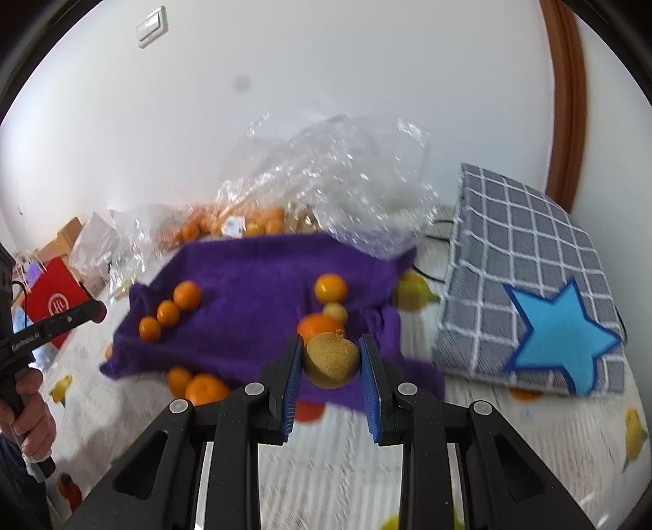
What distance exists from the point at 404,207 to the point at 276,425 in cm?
29.0

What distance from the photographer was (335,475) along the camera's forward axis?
14.1cm

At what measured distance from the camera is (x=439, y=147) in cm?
38.4

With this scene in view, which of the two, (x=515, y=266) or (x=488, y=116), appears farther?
(x=488, y=116)

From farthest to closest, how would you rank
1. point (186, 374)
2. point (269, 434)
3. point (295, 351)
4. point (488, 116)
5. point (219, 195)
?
point (219, 195)
point (488, 116)
point (186, 374)
point (295, 351)
point (269, 434)

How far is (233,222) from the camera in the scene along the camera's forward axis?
0.432 m

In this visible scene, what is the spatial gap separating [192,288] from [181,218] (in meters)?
0.242

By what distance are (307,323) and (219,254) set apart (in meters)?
0.230

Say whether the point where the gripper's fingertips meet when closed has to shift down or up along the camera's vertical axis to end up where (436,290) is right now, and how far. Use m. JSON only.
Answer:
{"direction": "up", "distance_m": 0.022}

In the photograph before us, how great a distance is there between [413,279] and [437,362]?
0.428ft

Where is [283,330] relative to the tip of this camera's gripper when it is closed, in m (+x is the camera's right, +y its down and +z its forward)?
(-0.051, 0.018, 0.124)

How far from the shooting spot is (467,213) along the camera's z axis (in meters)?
0.276

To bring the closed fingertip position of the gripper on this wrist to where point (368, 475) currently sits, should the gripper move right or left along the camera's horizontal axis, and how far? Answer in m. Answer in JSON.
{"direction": "right", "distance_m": 0.026}

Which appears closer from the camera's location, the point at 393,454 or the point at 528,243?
the point at 393,454

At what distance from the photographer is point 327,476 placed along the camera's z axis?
0.463ft

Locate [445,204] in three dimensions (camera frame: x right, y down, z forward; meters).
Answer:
(0.223, -0.142, 0.442)

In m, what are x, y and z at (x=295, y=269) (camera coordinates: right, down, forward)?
(-0.047, -0.010, 0.330)

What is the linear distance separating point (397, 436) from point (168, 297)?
362mm

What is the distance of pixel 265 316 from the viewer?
0.890 feet

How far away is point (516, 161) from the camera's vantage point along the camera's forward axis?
1.175 feet

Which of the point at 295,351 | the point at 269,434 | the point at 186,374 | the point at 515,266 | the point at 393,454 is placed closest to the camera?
the point at 269,434

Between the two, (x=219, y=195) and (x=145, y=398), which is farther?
(x=219, y=195)

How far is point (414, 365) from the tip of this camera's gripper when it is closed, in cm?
7.8

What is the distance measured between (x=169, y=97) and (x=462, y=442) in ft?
2.139

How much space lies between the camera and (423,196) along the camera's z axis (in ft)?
0.914

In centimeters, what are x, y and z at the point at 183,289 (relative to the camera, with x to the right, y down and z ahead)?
(-18.9, 1.5, 28.4)

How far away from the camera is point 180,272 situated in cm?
35.0
